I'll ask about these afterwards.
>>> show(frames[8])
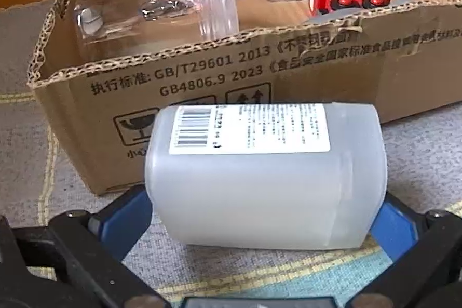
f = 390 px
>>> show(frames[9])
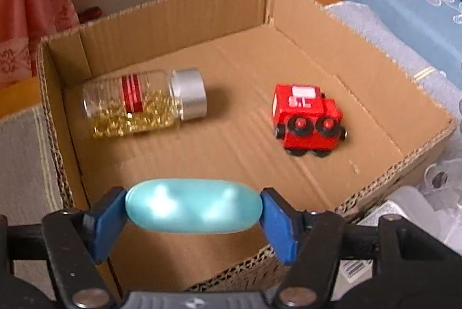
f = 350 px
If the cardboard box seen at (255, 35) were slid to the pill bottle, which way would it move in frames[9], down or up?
down

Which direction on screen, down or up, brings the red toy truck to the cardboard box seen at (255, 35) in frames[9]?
up

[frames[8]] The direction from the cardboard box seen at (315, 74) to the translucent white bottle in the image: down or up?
down

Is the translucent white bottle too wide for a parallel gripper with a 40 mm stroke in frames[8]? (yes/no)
yes

